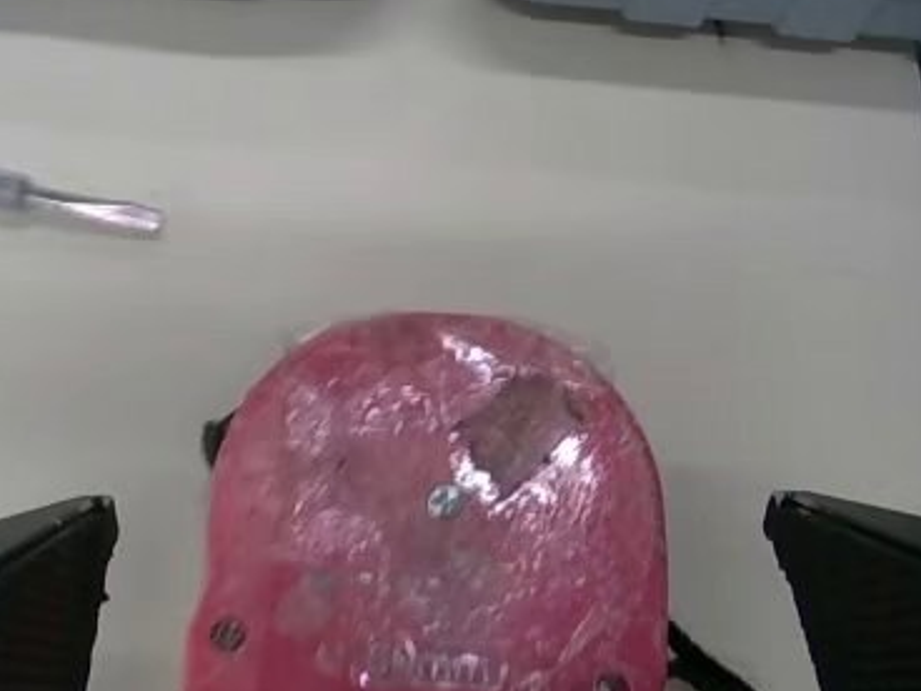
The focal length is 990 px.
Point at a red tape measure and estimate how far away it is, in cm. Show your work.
Pixel: (431, 542)
Opposite edges: (205, 545), (663, 533)
Span in the image = sqrt((663 - 205)^2 + (545 - 533)^2) = 458 px
Actual span: about 5.8 cm
Depth = focal length * actual span / span in the image = 990 * 5.8 / 458 = 12.5 cm
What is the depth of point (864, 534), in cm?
8.4
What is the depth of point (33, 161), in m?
0.16
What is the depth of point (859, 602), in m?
0.09
